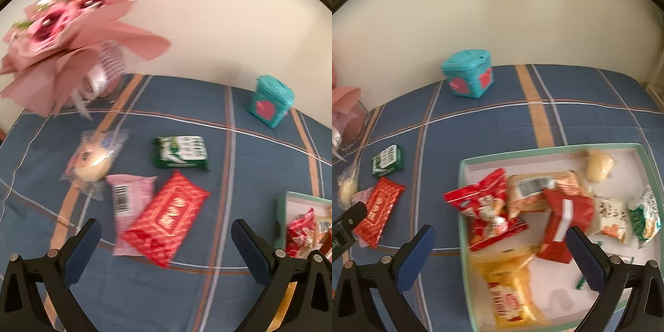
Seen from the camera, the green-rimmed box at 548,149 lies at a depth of 19.4 cm.
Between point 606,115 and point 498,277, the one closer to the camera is point 498,277.
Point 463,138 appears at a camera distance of 24.9 cm.
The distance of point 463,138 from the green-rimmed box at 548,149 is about 13.4 cm.
